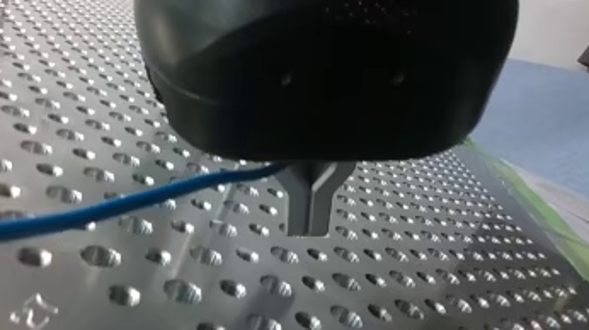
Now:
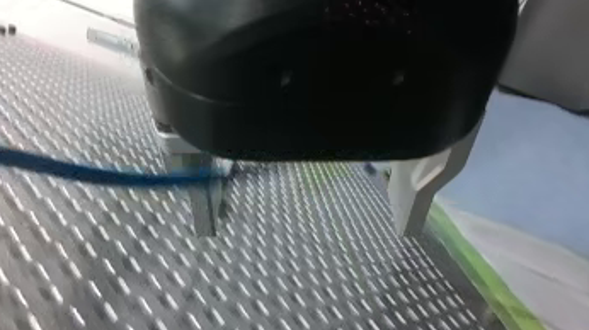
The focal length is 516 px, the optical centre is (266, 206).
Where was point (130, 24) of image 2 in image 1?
out of view
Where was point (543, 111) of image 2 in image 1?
out of view
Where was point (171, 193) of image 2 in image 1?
hidden
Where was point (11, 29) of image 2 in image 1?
out of view
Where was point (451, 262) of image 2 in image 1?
[509, 198]
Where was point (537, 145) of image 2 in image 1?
out of view
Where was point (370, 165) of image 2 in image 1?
hidden
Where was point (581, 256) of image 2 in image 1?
out of view
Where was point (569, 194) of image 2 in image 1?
out of view
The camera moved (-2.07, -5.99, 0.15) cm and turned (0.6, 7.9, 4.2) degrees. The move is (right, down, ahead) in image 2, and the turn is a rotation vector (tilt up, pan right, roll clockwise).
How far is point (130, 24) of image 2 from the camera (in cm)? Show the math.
Same point in image 1: out of view, so can't triangulate
Estimated depth ≈ 112.4 cm
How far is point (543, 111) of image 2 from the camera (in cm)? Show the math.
Same point in image 1: out of view, so can't triangulate
Estimated depth ≈ 113.6 cm
